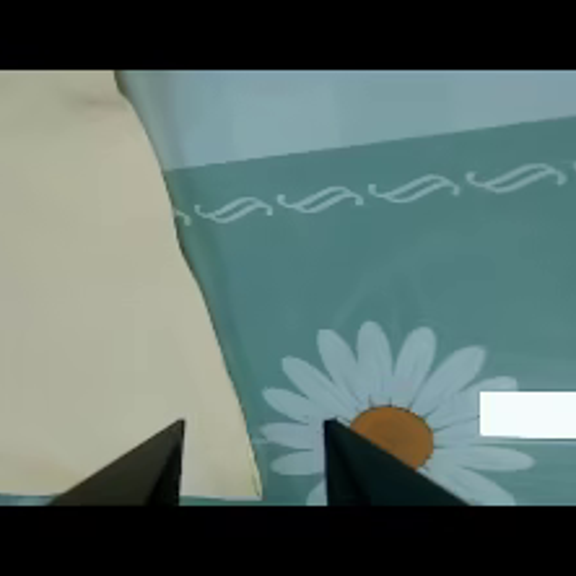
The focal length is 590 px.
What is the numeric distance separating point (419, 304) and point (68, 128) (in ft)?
0.532

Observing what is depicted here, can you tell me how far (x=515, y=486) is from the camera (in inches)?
10.90

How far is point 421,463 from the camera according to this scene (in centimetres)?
28.0

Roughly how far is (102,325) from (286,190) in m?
0.111

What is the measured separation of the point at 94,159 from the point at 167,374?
105 mm

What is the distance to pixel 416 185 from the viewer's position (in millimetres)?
234

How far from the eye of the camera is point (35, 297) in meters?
0.279

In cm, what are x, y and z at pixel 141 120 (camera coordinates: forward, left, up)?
(23.9, 5.9, 6.7)

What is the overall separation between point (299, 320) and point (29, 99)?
0.474ft

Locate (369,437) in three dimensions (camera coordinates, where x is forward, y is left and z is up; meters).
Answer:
(0.279, -0.038, -0.070)

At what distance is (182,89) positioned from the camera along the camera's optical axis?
232 millimetres

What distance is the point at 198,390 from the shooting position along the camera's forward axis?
286 mm

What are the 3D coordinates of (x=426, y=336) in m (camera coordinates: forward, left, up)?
(0.256, -0.059, -0.021)

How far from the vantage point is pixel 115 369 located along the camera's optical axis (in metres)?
0.288

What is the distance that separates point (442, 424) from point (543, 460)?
0.046 metres

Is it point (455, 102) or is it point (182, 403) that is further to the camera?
point (182, 403)

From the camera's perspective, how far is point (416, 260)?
245 millimetres

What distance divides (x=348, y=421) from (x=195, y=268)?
0.101 m

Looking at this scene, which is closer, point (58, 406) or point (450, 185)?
point (450, 185)

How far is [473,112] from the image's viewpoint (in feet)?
0.727

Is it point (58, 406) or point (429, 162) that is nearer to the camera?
point (429, 162)
